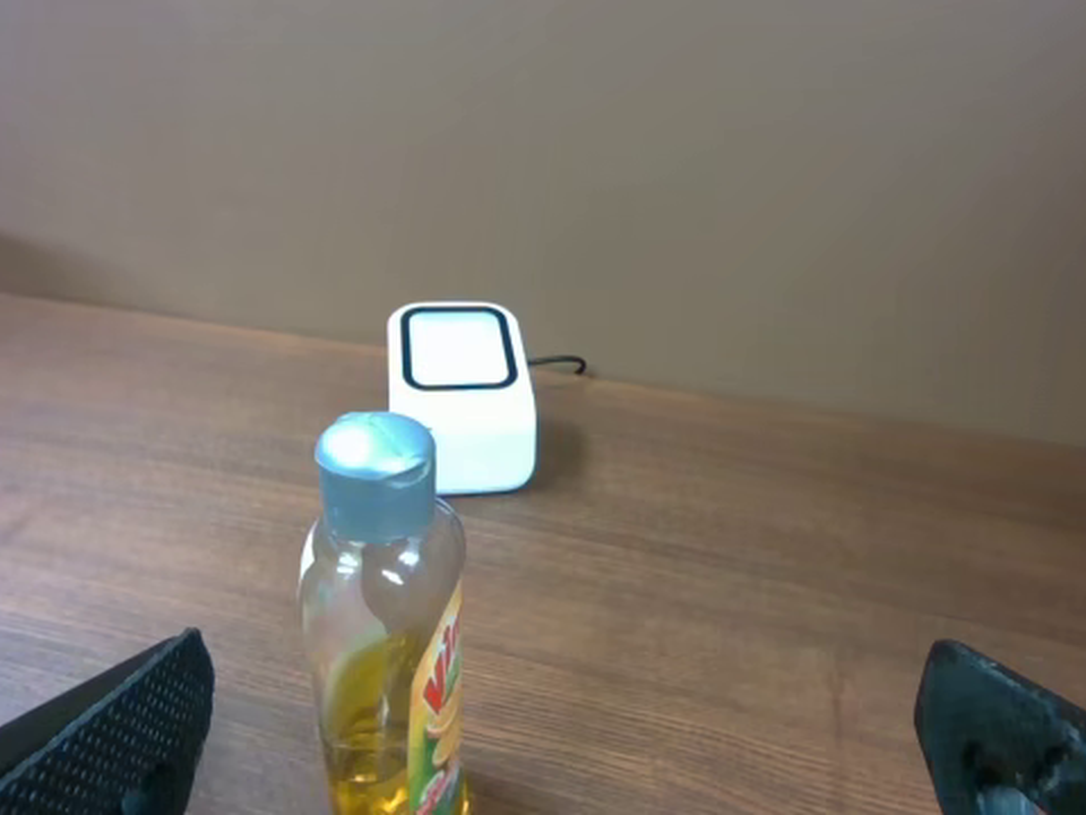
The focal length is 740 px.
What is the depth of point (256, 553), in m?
0.40
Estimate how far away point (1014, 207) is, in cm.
52.0
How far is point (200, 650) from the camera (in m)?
0.09
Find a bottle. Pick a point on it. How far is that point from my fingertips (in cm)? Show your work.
Where the fingertips would meet: at (563, 675), depth ≈ 9.5 cm
Bottle: at (383, 576), depth ≈ 19.4 cm
Ahead = object depth - fingertip depth = 19.4 - 9.5 = 9.9 cm
Right of the fingertips ≈ -4.8 cm
Down from the fingertips ≈ 1.0 cm
Straight-line distance = √(ahead² + right² + down²) = √(9.9² + (-4.8)² + 1.0²) = 11.0 cm
